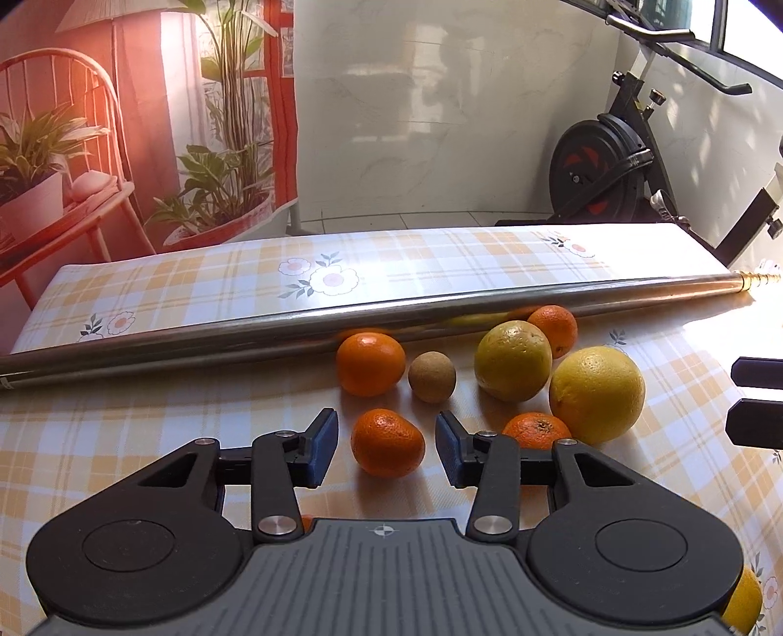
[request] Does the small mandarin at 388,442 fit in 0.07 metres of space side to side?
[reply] yes
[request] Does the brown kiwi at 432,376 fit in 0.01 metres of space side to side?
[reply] no
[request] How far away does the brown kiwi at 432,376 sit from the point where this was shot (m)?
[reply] 0.198 metres
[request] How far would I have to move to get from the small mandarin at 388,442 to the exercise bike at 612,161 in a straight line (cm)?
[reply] 121.5 centimetres
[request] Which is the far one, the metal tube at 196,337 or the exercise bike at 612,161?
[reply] the exercise bike
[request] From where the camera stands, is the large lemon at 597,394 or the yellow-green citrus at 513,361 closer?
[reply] the large lemon
